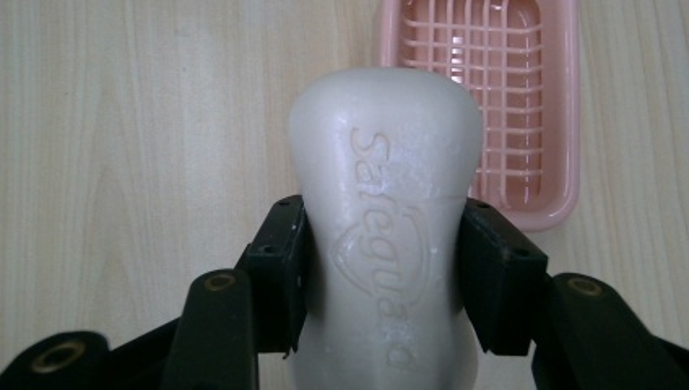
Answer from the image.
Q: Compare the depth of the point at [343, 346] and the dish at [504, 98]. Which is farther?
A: The dish at [504, 98] is farther.
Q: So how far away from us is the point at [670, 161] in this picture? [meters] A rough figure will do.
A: Looks like 0.18 m.
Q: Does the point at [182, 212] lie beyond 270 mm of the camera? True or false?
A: false
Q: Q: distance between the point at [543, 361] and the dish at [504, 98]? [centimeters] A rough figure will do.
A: Straight line: 13 cm.
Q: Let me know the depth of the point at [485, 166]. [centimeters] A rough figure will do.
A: Maybe 16 cm.
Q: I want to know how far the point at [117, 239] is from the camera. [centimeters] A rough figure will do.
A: Approximately 17 cm.
